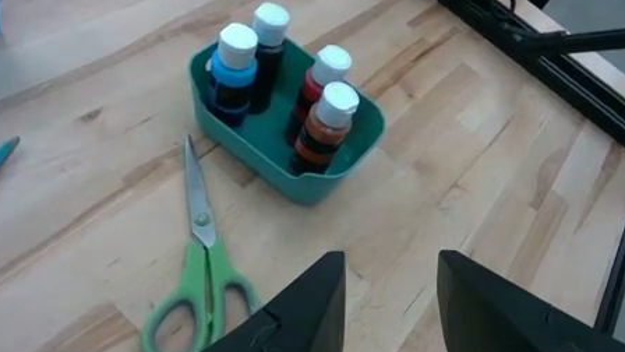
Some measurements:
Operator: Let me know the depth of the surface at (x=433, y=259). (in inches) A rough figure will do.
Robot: 15
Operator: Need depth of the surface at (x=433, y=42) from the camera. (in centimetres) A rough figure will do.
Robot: 58
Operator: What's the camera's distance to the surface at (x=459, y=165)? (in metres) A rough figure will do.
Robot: 0.47
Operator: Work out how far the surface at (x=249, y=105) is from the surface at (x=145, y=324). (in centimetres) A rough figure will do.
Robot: 18
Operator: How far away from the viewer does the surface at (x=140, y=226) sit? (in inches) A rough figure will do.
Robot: 13
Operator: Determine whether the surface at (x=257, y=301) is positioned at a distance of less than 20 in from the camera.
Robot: Yep.
